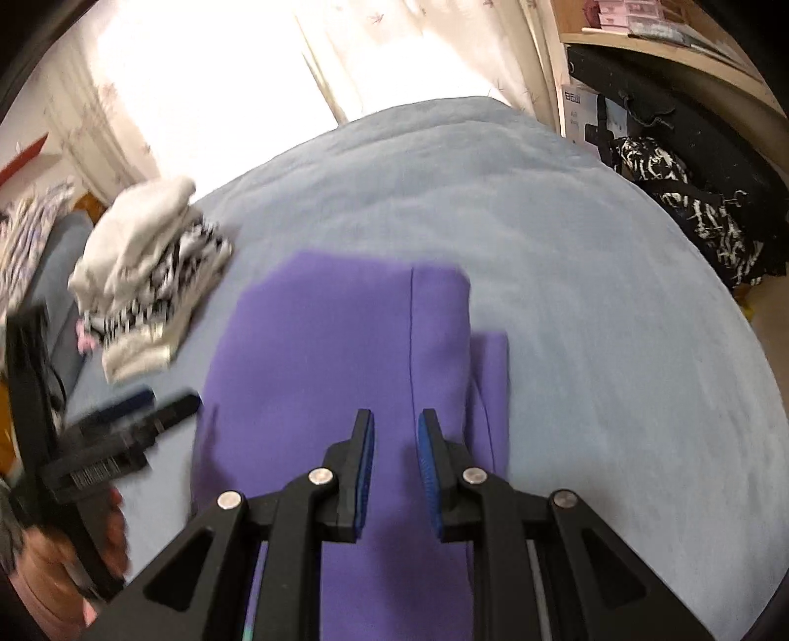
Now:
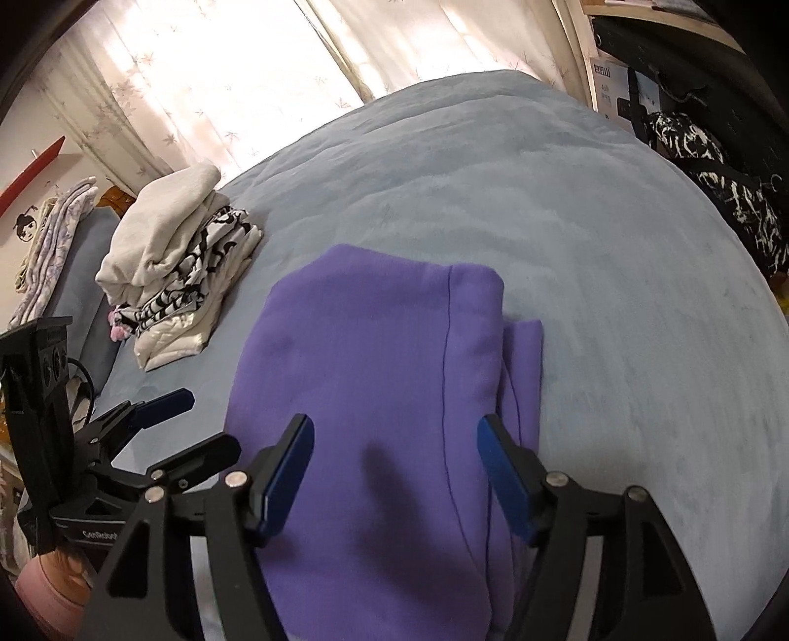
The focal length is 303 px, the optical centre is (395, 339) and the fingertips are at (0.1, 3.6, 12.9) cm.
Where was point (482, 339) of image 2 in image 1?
[447, 340]
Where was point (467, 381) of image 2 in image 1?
[435, 385]
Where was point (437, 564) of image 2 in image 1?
[418, 567]
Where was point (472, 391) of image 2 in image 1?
[441, 397]
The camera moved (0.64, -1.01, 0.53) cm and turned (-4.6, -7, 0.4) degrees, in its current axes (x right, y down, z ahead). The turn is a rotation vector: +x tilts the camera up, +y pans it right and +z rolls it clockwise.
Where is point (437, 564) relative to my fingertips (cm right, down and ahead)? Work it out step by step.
Same point in image 1: (418, 567)
Lens distortion: too large to triangulate
Depth ≈ 12.4 cm
Right of the camera ≈ 2.1 cm
Down from the camera ≈ 11.7 cm
From the fingertips = (right, down, depth) − fingertips = (2.1, 11.7, 12.4) − (0.1, 3.6, 12.9) = (2.0, 8.1, -0.5) cm
Between the fingers? no
